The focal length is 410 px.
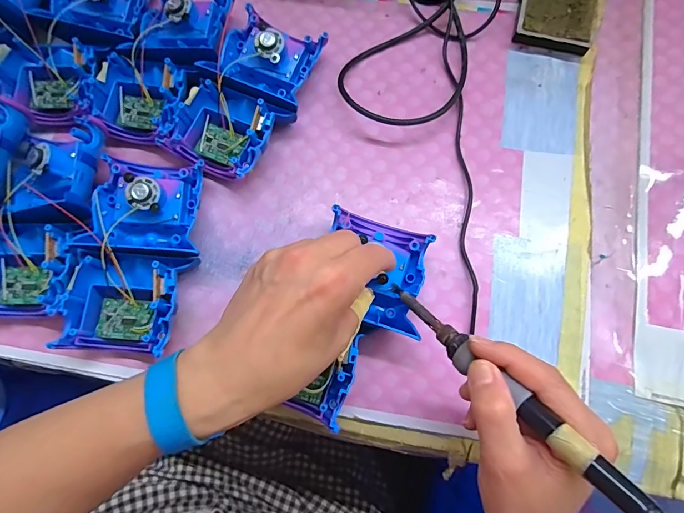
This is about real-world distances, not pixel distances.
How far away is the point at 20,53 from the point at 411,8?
14.48 inches

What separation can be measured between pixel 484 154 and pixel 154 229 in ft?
0.966

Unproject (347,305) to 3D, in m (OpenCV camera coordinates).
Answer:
(0.003, 0.026, 0.222)

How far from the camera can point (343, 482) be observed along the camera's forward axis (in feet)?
1.511

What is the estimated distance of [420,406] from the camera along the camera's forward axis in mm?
315

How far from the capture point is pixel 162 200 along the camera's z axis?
33.3cm

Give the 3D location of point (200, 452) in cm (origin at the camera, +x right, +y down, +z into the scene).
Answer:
(-15.4, 21.1, 44.3)

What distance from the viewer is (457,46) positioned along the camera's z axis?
394mm

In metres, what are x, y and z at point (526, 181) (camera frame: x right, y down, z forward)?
(0.161, -0.066, 0.362)

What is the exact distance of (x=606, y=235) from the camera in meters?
0.346

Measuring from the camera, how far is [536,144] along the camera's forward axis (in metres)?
0.369

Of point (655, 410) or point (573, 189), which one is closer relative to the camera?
point (655, 410)

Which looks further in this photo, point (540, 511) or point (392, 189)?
point (392, 189)

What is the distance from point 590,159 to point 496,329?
177mm

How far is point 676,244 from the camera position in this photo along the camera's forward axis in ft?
1.121

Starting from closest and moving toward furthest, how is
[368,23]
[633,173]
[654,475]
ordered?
1. [654,475]
2. [633,173]
3. [368,23]

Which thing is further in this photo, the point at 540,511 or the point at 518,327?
the point at 518,327

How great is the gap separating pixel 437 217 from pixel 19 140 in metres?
0.358

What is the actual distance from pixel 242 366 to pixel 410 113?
0.281 meters

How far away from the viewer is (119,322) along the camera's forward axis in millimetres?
315

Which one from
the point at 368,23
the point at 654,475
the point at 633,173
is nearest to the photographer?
the point at 654,475

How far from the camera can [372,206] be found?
0.359 meters

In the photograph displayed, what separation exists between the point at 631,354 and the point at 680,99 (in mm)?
238
